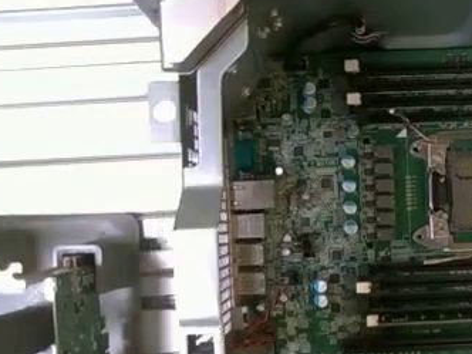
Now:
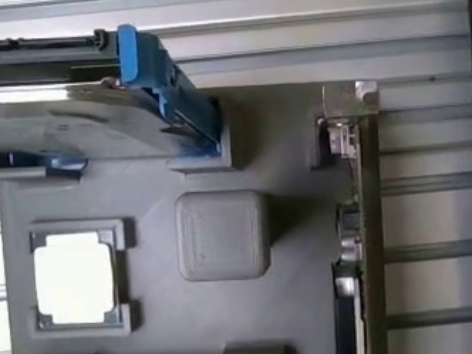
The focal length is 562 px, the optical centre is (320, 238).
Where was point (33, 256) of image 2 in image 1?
out of view
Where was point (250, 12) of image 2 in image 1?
[39, 152]
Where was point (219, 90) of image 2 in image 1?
[8, 217]
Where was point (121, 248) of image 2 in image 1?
out of view
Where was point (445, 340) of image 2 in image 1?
out of view
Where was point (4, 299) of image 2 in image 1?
out of view
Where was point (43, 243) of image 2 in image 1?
out of view
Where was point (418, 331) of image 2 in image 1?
out of view
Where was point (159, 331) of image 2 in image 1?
out of view
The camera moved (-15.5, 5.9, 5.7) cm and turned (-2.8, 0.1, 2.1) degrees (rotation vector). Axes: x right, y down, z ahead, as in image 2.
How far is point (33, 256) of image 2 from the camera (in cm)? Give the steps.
In image 1: out of view, so can't triangulate
Estimated depth: about 31.7 cm
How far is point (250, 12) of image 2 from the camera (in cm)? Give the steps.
In image 1: (39, 152)
Lens distortion: small
Without the rotation = (39, 152) rotated by (2.8, -0.1, -2.1) degrees = (32, 134)
Shift in x = 32 - 250 = -218 px
Pixels from centre = 32 - 320 = -288 px
Depth = (focal length * move right - pixels from centre * move ahead) / shift = (562 * (-15.5) - (-288) * 5.7) / (-218) = (-8711 - (-1641.6)) / (-218) = -7069.4 / (-218) = 32.4 cm
